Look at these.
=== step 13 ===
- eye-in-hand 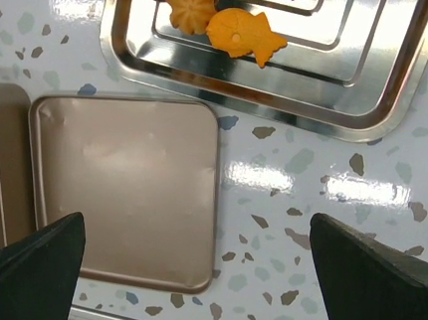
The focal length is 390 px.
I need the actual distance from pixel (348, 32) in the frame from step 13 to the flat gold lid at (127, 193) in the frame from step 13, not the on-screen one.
It's about 23.8 cm.
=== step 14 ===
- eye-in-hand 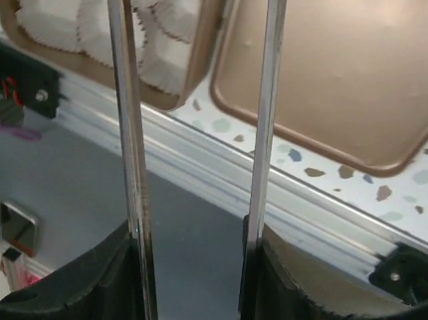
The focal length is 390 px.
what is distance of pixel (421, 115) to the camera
Close to 31.5 cm.
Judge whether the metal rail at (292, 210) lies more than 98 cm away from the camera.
Nope.
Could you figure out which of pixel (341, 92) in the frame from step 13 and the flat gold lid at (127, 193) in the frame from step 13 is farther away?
The flat gold lid at (127, 193) in the frame from step 13.
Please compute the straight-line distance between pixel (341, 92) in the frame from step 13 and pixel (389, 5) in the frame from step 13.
I get 7.1 cm.
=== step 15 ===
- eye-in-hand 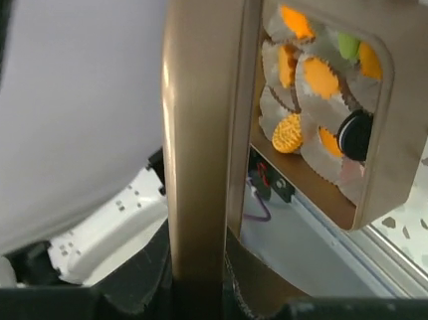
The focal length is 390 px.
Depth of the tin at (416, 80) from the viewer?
The tin at (416, 80) sits about 25.3 cm away.
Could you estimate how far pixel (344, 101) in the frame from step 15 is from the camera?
Pixel (344, 101) in the frame from step 15 sits about 32.9 cm away.
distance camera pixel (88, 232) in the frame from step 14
It's 61.9 cm away.
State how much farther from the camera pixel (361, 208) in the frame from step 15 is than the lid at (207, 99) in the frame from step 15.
About 24.3 cm.
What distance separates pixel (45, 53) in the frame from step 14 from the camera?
The camera is 36.4 cm from pixel (45, 53) in the frame from step 14.
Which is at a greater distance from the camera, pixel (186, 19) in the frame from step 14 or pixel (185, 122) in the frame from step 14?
Looks like pixel (185, 122) in the frame from step 14.
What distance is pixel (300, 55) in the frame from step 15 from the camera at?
That's 37.2 cm.
